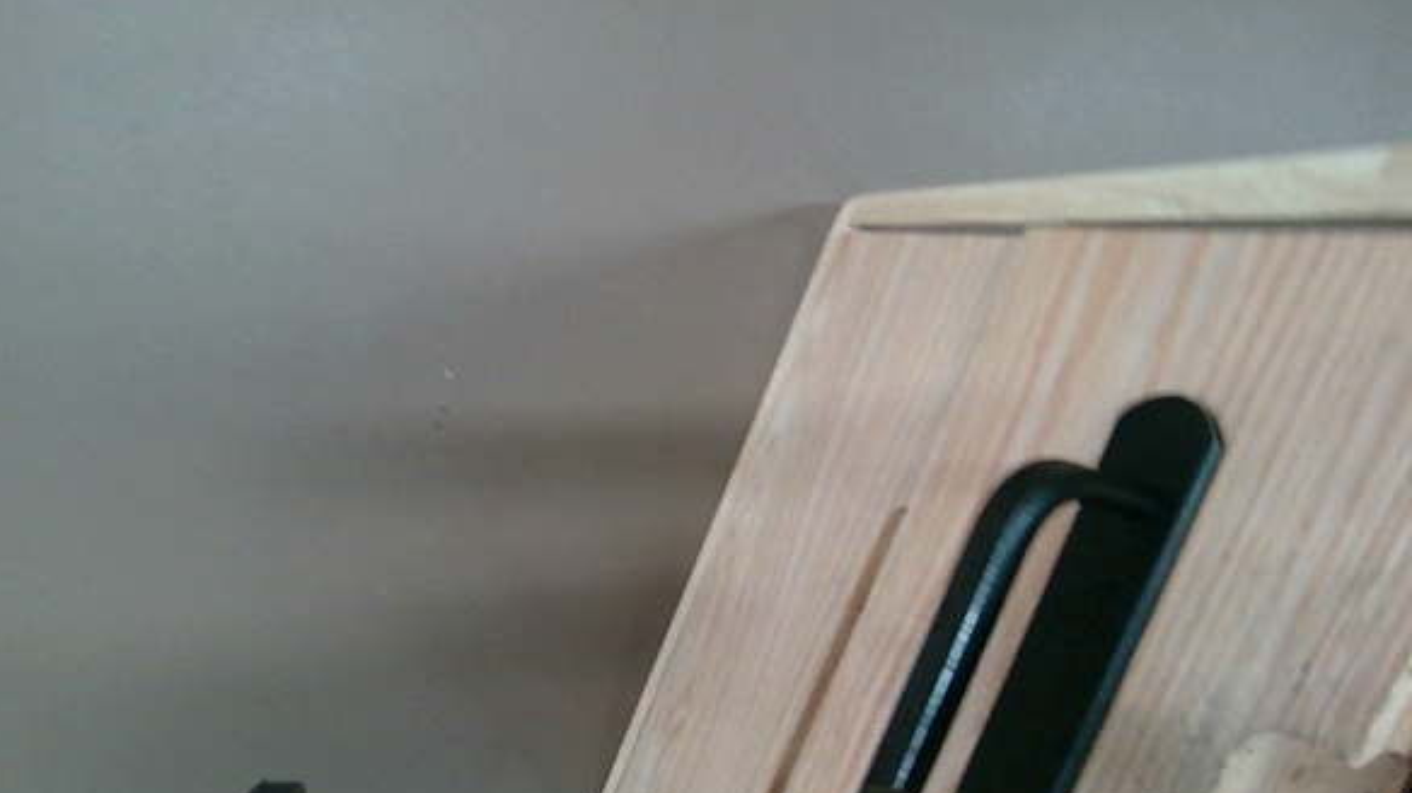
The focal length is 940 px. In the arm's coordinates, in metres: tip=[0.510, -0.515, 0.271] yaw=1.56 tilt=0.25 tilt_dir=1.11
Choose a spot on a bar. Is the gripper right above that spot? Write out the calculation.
Bar: pixel (1026, 682)
Going straight down, the gripper lands at: (478, 414)
Offset right in the image ≈ 0.101 m
Offset up in the image ≈ -0.009 m
Image right, in the arm's axes = (cos(yaw), sin(yaw)) = (cos(1.56), sin(1.56)) = (0.011, 1.000)
Image up, in the arm's axes = (-sin(yaw), cos(yaw)) = (-1.000, 0.011)
Move = offset right × image right + offset up × image up = 0.101 × (0.011, 1.000) + (-0.009) × (-1.000, 0.011) = (0.010, 0.101) m
Target = tip + move = (0.510, -0.515) + (0.010, 0.101) = (0.520, -0.414) m
Length of the move = √(0.010² + 0.101²) = 0.101 m
Lined up (within 0.02 m)? 0.101 ≥ 0.02, so no
